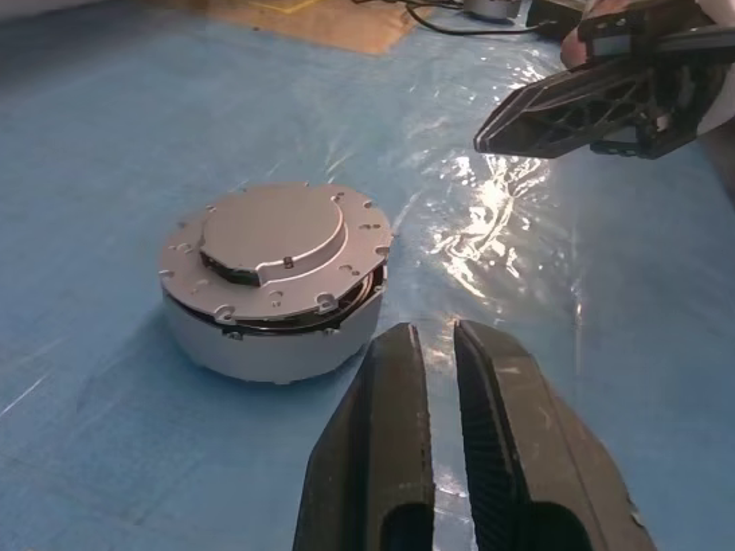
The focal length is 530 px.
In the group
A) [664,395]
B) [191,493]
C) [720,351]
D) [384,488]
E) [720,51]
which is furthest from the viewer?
[720,351]

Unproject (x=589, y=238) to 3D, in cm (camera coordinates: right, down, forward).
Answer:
(13.7, -2.3, 32.5)

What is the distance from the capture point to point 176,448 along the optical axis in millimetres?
184

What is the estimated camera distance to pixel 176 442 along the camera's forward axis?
0.609ft

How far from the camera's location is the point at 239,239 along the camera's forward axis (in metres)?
0.203

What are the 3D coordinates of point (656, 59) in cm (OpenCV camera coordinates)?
(11.5, -8.6, 20.8)

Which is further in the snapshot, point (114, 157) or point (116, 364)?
point (114, 157)

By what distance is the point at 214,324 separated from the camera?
0.187m

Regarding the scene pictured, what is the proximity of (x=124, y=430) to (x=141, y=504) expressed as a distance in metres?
0.031

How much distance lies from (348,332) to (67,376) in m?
0.110

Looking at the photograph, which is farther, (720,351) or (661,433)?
(720,351)

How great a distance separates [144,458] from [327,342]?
0.246 ft

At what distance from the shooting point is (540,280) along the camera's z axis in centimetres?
28.5

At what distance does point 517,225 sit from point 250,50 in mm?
370

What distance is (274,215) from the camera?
0.217m

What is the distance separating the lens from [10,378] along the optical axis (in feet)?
0.659

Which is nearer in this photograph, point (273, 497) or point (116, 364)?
point (273, 497)

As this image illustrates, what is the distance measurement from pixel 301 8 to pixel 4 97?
1.389 ft

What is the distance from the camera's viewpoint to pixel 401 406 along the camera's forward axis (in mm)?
71

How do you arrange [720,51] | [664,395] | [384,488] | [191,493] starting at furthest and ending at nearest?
1. [664,395]
2. [720,51]
3. [191,493]
4. [384,488]

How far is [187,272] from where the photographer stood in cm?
19.9

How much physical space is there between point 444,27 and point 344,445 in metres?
0.761

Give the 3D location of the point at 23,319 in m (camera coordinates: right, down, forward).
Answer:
(-0.146, 0.019, 0.225)
